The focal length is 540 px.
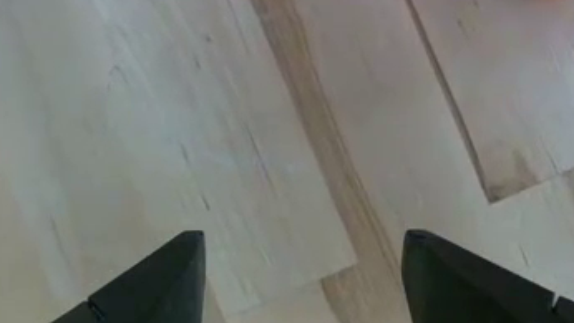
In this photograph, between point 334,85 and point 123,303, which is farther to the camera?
point 334,85

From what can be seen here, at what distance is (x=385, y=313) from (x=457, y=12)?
3.72 inches

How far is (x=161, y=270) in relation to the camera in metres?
0.08

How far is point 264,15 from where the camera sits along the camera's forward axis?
0.536ft

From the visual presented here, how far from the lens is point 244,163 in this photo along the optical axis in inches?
6.36

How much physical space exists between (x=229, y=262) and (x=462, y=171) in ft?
0.25

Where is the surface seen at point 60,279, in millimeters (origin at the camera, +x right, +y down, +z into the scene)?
(-67, 35, 156)

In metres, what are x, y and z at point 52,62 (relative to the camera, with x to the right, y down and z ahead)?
(-0.070, -0.029, 0.158)

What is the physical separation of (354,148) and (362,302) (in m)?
0.05

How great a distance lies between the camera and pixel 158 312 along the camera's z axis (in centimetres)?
7.1

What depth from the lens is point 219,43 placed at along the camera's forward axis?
0.16 meters

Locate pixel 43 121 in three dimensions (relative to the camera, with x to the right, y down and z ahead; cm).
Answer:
(-7.2, -1.2, 15.7)

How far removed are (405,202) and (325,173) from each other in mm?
26

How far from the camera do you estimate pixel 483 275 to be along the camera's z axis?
8.7cm

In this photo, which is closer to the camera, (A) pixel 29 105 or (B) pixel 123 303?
(B) pixel 123 303

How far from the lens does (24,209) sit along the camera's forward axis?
0.16 m

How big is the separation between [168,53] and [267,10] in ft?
0.11

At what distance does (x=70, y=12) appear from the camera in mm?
159

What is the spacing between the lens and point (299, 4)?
16.4 centimetres

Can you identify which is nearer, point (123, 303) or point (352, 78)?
point (123, 303)

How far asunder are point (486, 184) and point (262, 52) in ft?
0.26
